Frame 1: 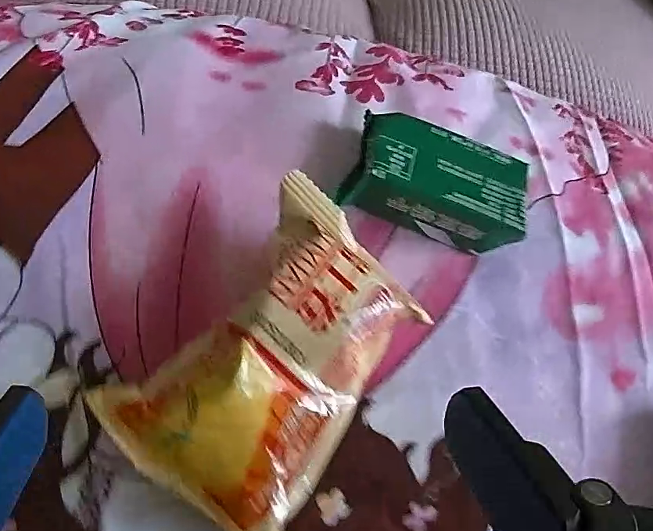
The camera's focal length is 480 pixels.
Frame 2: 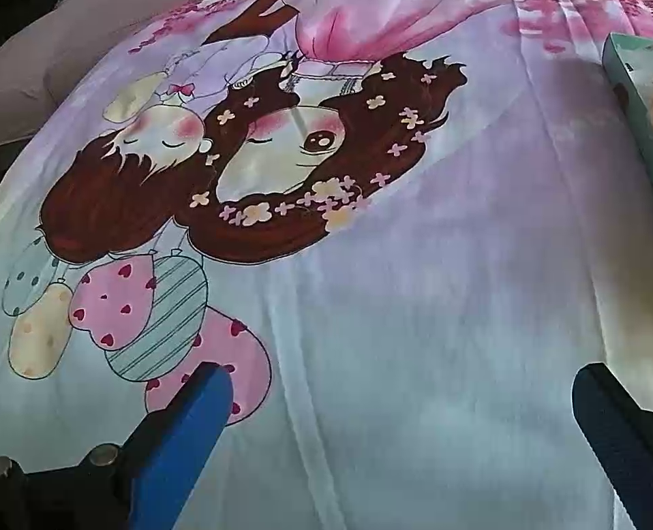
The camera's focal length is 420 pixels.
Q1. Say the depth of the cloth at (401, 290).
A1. 7.2 in

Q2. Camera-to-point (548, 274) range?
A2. 6.6 in

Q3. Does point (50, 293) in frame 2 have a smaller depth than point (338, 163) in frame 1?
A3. nope

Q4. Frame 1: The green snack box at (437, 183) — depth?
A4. 6.8 in

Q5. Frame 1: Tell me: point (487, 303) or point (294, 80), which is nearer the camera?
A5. point (487, 303)

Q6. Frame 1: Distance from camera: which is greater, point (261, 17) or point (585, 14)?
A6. point (585, 14)

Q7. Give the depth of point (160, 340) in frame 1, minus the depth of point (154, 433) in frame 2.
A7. 2.2 in

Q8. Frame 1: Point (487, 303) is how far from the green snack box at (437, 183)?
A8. 1.9 in

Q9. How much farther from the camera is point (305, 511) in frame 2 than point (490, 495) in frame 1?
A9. 2.1 in

